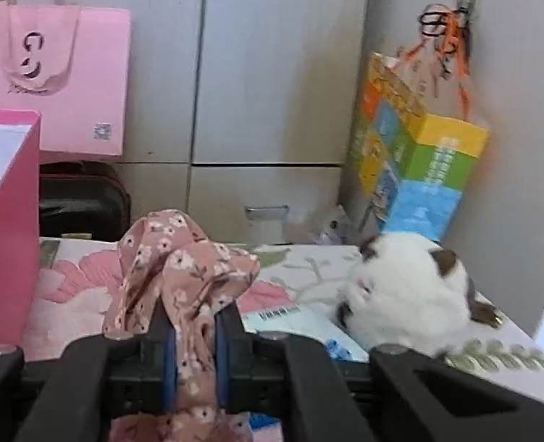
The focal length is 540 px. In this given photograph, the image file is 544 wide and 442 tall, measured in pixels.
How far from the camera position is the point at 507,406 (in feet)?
0.26

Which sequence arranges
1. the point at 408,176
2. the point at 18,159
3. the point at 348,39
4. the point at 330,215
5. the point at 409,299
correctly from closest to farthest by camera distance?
the point at 18,159
the point at 409,299
the point at 408,176
the point at 348,39
the point at 330,215

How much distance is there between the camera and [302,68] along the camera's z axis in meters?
1.06

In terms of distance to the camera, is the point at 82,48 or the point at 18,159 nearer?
the point at 18,159

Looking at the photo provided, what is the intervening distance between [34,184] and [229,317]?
0.22m

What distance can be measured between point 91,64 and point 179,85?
8.44 inches

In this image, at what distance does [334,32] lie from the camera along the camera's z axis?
1.05 m

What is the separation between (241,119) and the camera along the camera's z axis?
1064mm

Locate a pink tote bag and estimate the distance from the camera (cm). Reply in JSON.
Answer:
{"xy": [40, 78], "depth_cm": 78.5}

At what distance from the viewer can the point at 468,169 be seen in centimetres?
73.0

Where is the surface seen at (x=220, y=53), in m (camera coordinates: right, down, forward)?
(-0.094, -0.320, 0.994)

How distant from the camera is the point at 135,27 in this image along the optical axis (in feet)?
3.01

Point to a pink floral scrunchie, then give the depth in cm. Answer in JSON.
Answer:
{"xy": [182, 277], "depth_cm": 14.0}

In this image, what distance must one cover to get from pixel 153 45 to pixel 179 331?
0.91 metres

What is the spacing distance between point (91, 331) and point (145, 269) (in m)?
0.17

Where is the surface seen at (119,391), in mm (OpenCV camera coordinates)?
(-27, 32, 94)

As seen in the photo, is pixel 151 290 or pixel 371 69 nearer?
pixel 151 290

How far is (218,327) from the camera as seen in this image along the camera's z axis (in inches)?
5.03

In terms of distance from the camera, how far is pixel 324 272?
40.9 cm

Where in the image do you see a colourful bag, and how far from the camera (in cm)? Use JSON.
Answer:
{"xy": [417, 154], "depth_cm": 71.8}
